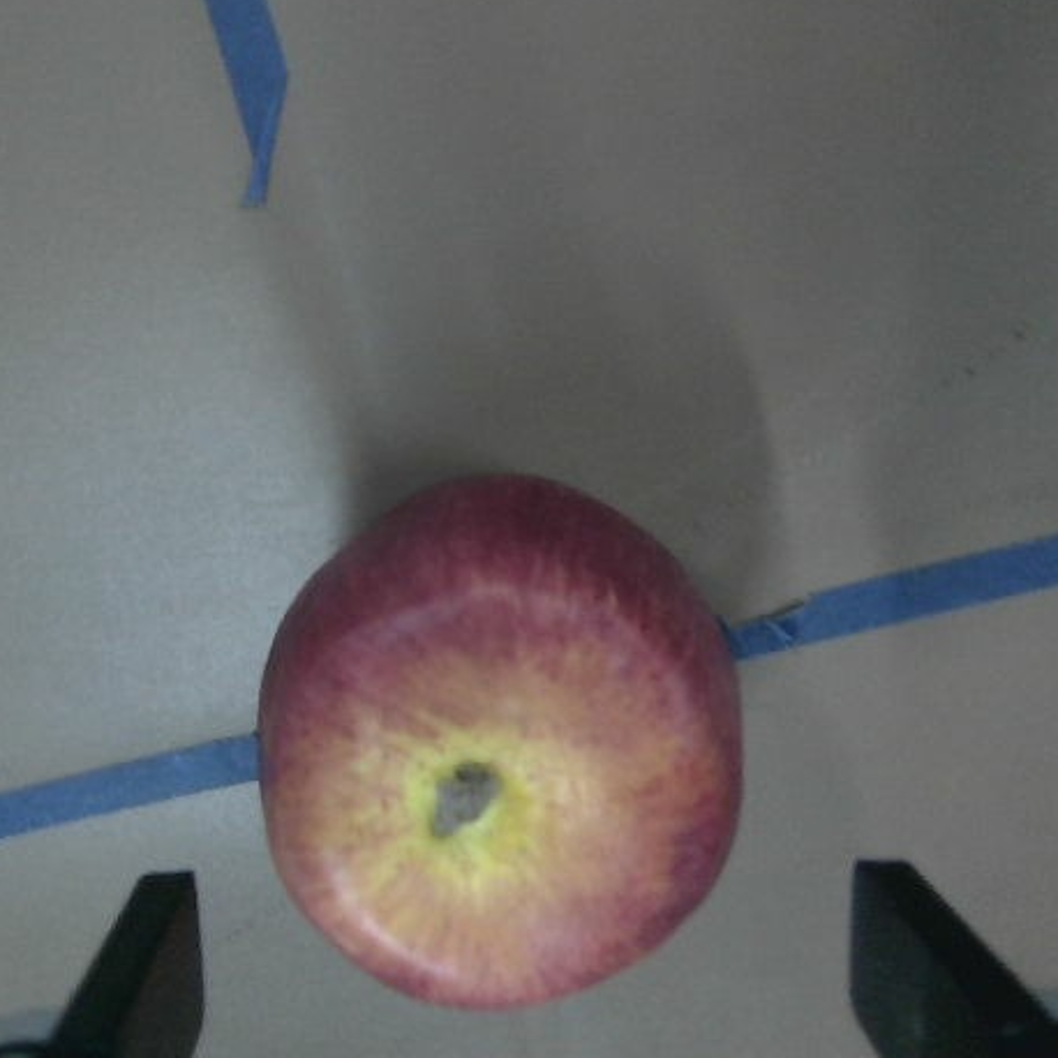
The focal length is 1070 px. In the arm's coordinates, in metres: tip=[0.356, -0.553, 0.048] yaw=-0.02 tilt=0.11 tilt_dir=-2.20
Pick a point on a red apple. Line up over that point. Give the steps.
Red apple: pixel (504, 728)
Going straight down, the gripper lands at: (518, 890)
Gap right in the image ~ -0.002 m
Gap up in the image ~ 0.030 m
Image right, in the arm's axes = (cos(yaw), sin(yaw)) = (cos(-0.02), sin(-0.02)) = (1.000, -0.020)
Image up, in the arm's axes = (-sin(yaw), cos(yaw)) = (0.020, 1.000)
Move = gap right * image right + gap up * image up = -0.002 * (1.000, -0.020) + 0.030 * (0.020, 1.000) = (-0.001, 0.030) m
New position = tip + move = (0.356, -0.553) + (-0.001, 0.030) = (0.355, -0.523) m
Distance to move = sqrt((-0.001)**2 + 0.030**2) = 0.030 m
Lined up to begin with (within 0.02 m)? 0.030 >= 0.02, so no
